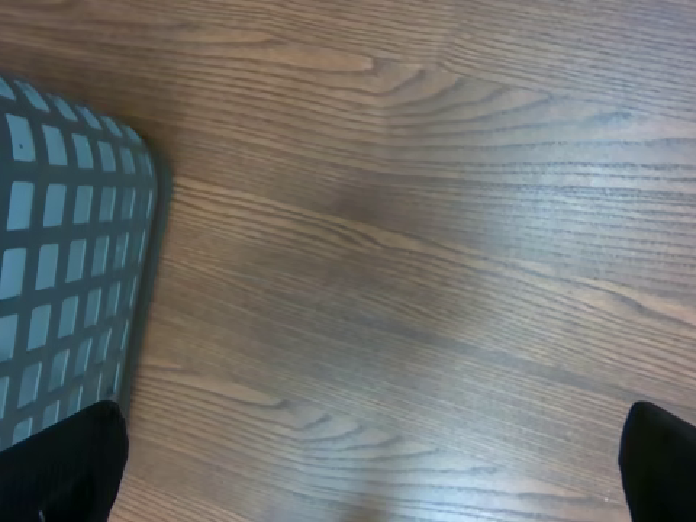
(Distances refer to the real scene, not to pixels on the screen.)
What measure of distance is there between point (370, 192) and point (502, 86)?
0.12 m

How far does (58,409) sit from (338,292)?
208 mm

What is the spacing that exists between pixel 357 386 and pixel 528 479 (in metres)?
0.15

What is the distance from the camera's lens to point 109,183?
30.4 cm

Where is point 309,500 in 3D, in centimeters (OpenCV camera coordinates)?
(-3.3, 21.0, 41.0)

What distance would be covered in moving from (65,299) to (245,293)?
0.462 ft

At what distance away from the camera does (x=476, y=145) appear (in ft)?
1.13

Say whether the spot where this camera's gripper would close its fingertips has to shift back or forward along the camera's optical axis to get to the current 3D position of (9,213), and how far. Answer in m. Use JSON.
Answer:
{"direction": "forward", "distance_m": 0.137}

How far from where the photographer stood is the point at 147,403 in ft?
1.43

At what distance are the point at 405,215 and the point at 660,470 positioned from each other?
0.30m

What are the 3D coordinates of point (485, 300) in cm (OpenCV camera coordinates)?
(10.5, 3.0, 35.6)

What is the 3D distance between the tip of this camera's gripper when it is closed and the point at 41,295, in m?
0.24

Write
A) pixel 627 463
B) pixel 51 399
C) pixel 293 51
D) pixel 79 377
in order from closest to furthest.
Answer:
pixel 627 463
pixel 51 399
pixel 79 377
pixel 293 51

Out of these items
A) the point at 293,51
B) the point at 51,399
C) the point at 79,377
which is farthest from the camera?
the point at 293,51

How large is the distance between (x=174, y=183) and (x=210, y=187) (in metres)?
0.03

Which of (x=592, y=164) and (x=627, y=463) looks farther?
(x=592, y=164)

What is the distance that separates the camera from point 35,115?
248 mm

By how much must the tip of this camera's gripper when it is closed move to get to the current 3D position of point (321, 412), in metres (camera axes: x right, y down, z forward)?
(-0.025, 0.094, 0.303)

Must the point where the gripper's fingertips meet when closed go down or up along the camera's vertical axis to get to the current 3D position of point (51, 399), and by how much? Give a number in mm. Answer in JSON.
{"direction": "down", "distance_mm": 53}

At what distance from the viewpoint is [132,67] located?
401 mm

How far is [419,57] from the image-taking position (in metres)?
0.35

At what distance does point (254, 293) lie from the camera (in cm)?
39.9

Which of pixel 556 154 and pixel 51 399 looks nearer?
pixel 51 399

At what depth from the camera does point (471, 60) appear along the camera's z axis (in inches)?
13.35

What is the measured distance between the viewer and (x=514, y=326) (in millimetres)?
354

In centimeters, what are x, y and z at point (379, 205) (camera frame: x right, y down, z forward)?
(2.5, -4.3, 36.7)
